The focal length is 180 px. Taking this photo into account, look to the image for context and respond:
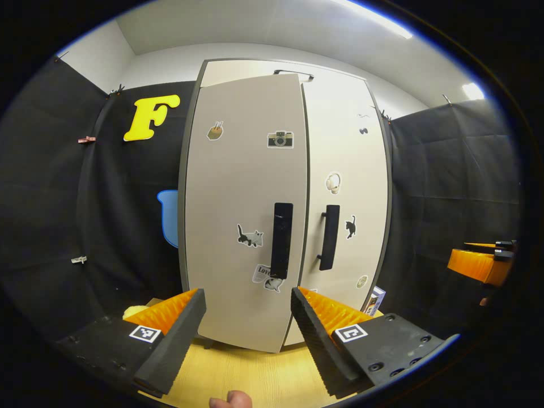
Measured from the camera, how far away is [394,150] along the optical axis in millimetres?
924

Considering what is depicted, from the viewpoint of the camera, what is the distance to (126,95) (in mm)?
652

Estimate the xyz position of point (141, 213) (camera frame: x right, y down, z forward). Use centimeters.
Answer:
(-63.5, 5.5, 72.4)

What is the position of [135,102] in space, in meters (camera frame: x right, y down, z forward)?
(-0.783, -0.702, 0.680)

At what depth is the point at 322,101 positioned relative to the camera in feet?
1.042

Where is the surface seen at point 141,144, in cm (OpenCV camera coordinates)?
(-66.6, -36.3, 71.5)

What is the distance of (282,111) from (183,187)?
0.283m

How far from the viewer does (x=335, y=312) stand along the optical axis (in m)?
0.096

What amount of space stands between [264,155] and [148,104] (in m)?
0.957

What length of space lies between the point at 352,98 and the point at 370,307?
767 millimetres

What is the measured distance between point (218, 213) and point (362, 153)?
34.0 centimetres

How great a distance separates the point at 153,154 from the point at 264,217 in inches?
30.61

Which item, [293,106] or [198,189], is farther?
[198,189]

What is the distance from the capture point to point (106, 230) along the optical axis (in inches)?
24.39

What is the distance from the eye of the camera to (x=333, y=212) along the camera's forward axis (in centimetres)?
29.0

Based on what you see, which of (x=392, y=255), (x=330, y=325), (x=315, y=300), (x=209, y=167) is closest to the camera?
(x=330, y=325)

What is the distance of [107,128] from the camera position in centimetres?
61.5

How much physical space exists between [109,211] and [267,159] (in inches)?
34.03

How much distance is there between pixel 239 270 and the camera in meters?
0.341

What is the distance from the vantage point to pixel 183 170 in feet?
1.216

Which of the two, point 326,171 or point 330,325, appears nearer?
point 330,325

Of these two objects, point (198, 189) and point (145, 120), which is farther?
point (145, 120)

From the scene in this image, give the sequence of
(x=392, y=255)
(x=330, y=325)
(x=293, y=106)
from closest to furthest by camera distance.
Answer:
1. (x=330, y=325)
2. (x=293, y=106)
3. (x=392, y=255)
